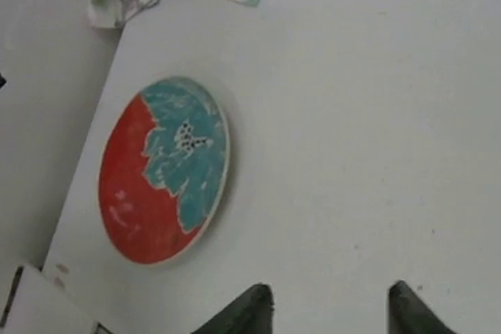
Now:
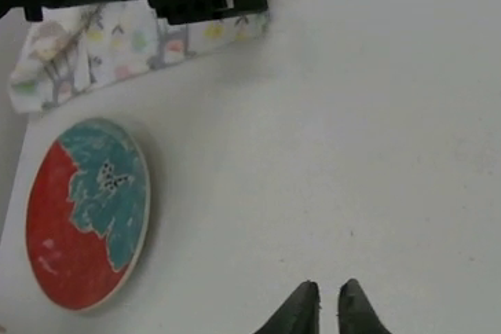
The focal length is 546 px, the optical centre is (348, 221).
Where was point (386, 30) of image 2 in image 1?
[498, 27]
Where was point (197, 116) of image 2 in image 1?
[285, 88]
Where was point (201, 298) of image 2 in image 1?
[268, 272]
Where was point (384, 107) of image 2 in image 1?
[486, 107]
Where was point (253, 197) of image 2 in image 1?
[335, 179]
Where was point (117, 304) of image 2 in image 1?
[182, 264]
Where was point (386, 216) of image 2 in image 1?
[473, 219]
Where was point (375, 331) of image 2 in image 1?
on the gripper
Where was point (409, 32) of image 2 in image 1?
out of view
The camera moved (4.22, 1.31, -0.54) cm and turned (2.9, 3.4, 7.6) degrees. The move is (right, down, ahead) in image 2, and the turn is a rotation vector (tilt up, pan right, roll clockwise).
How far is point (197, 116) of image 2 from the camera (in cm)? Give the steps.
In image 1: (285, 88)
Lens distortion: small
Corrected for the turn = (285, 88) rotated by (-2.9, -3.4, -7.6) degrees = (238, 127)
Shift in x = 238 - 197 = 41 px
Pixels from centre = 238 - 348 = -110 px
Depth = (focal length * move right - pixels from centre * move ahead) / shift = (546 * 4.22 - (-110) * (-0.54)) / 41 = (2304.12 - 59.4) / 41 = 2244.72 / 41 = 54.7 cm
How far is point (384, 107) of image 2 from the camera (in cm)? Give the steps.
In image 1: (486, 107)
Lens distortion: small
Corrected for the turn = (486, 107) rotated by (-2.9, -3.4, -7.6) degrees = (437, 122)
Shift in x = 437 - 384 = 53 px
Pixels from centre = 437 - 348 = 89 px
Depth = (focal length * move right - pixels from centre * move ahead) / shift = (546 * 4.22 - 89 * (-0.54)) / 53 = (2304.12 - (-48.06)) / 53 = 2352.18 / 53 = 44.4 cm
